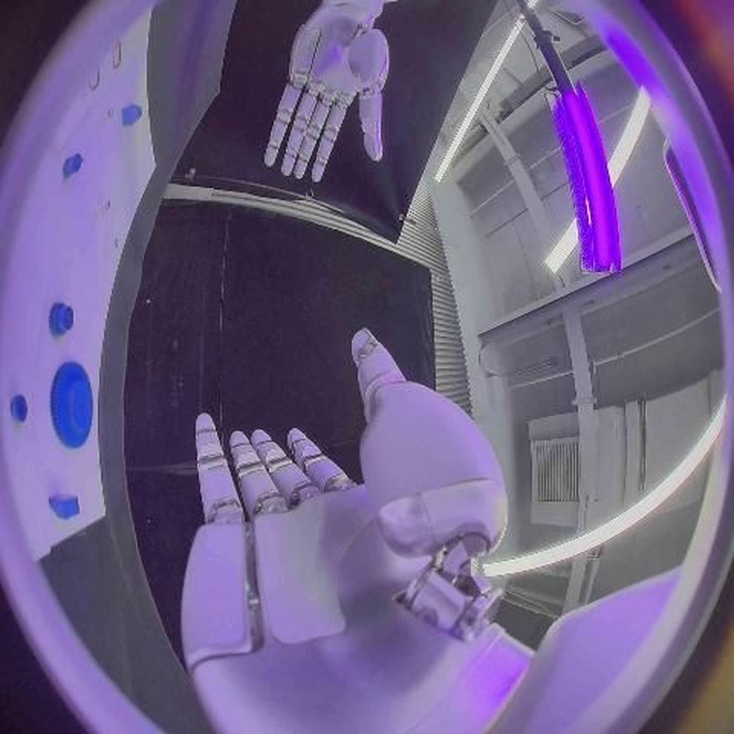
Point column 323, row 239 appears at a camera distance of 840 millimeters.
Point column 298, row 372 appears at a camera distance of 812 millimeters.
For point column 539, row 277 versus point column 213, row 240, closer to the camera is point column 213, row 240.
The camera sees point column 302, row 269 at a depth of 797 millimeters.
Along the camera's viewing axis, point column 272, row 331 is 751 millimeters out.
